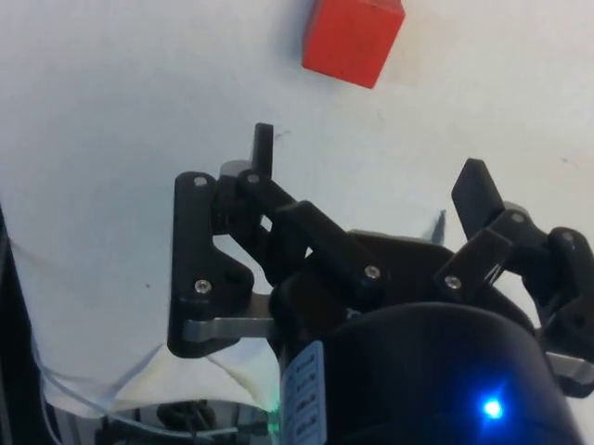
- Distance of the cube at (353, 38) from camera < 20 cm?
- nope
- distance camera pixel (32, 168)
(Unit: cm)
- around 46.5 cm
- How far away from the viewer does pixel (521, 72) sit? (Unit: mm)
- around 405 mm
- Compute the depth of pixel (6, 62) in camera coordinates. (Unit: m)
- around 0.406 m
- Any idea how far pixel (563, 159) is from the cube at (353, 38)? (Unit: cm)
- around 21.7 cm
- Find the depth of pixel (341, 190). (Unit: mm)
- around 472 mm
